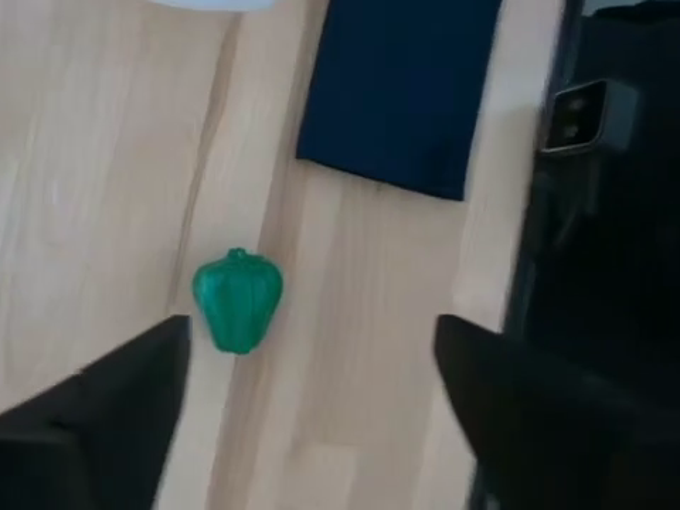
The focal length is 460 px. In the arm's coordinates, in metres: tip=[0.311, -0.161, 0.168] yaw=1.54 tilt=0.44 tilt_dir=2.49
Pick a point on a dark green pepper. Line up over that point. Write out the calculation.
Dark green pepper: pixel (238, 282)
Where the gripper would land: (220, 294)
Offset right in the picture ≈ 0.011 m
Offset up in the picture ≈ 0.007 m
Picture right, in the arm's axes = (cos(yaw), sin(yaw)) = (cos(1.54), sin(1.54)) = (0.031, 1.000)
Picture up, in the arm's axes = (-sin(yaw), cos(yaw)) = (-1.000, 0.031)
Move = offset right · picture right + offset up · picture up = 0.011 · (0.031, 1.000) + 0.007 · (-1.000, 0.031) = (-0.007, 0.011) m
New position = tip + move = (0.311, -0.161) + (-0.007, 0.011) = (0.304, -0.150) m
Distance to move = √((-0.007)² + 0.011²) = 0.013 m
Lined up to begin with (within 0.02 m)? 0.013 < 0.02, so yes
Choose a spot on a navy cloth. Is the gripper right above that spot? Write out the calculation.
Navy cloth: pixel (403, 58)
Where the gripper would land: (220, 294)
Offset right in the picture ≈ 0.116 m
Offset up in the picture ≈ 0.149 m
Picture right, in the arm's axes = (cos(yaw), sin(yaw)) = (cos(1.54), sin(1.54)) = (0.031, 1.000)
Picture up, in the arm's axes = (-sin(yaw), cos(yaw)) = (-1.000, 0.031)
Move = offset right · picture right + offset up · picture up = 0.116 · (0.031, 1.000) + 0.149 · (-1.000, 0.031) = (-0.145, 0.121) m
New position = tip + move = (0.311, -0.161) + (-0.145, 0.121) = (0.166, -0.040) m
Distance to move = √((-0.145)² + 0.121²) = 0.189 m
Lined up (within 0.02 m)? 0.189 ≥ 0.02, so no
